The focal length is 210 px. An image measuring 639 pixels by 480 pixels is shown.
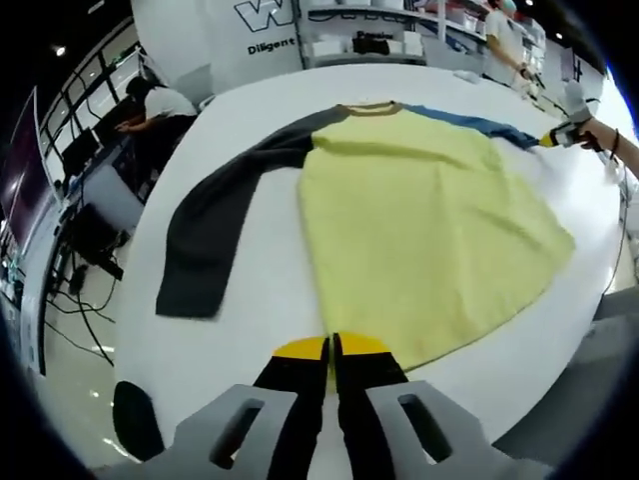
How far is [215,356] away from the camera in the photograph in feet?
0.47

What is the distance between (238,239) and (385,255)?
146 mm

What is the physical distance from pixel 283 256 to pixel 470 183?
23.7 centimetres

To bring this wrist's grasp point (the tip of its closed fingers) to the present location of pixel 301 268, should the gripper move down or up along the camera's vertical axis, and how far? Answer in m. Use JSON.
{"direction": "up", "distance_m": 0.026}

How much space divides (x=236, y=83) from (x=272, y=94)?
6.647ft

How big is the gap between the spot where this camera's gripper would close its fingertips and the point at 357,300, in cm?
4.2

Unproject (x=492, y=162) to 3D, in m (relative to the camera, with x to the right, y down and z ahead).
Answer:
(0.255, -0.118, 0.229)

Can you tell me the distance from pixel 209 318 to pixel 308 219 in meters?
0.13

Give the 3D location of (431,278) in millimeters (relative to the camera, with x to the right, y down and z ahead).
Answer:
(88, 31, 156)

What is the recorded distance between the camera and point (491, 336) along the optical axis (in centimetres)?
12.3

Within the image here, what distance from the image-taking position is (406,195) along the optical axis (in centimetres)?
20.8

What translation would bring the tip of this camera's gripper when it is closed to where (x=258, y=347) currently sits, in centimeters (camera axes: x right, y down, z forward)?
(-4.9, 3.4, 2.2)

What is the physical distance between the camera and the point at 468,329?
127 millimetres

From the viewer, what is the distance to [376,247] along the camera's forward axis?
0.18 meters

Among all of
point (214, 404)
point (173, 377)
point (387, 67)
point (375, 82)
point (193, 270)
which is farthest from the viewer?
point (387, 67)

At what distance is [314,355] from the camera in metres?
0.09

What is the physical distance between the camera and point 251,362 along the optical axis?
13.9cm

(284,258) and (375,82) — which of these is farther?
(375,82)

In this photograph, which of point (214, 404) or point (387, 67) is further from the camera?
point (387, 67)

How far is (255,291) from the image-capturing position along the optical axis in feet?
0.57

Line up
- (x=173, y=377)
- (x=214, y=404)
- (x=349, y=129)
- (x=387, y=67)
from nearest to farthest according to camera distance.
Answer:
(x=214, y=404) → (x=173, y=377) → (x=349, y=129) → (x=387, y=67)

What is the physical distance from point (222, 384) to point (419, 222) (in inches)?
8.93

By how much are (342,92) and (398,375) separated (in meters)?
0.57

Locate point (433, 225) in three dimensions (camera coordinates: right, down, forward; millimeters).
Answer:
(104, -14, 183)

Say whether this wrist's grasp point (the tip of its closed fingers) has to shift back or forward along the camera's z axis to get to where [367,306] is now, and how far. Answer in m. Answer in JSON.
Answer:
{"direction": "forward", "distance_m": 0.027}

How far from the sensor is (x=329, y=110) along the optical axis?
0.34 metres
